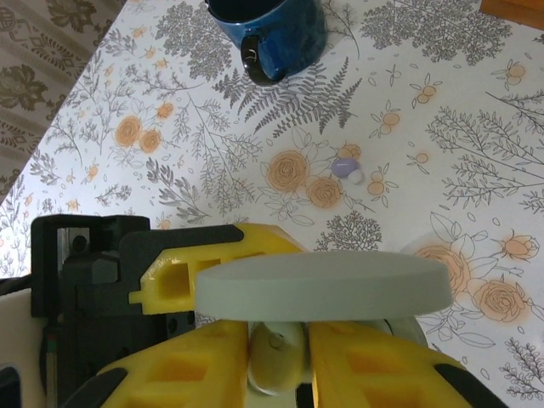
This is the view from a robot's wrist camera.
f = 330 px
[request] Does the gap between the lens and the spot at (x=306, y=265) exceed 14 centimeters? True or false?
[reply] false
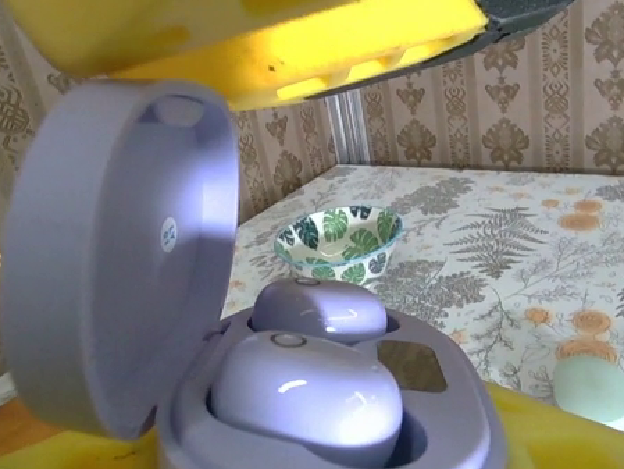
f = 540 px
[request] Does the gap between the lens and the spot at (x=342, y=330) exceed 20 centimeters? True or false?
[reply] false
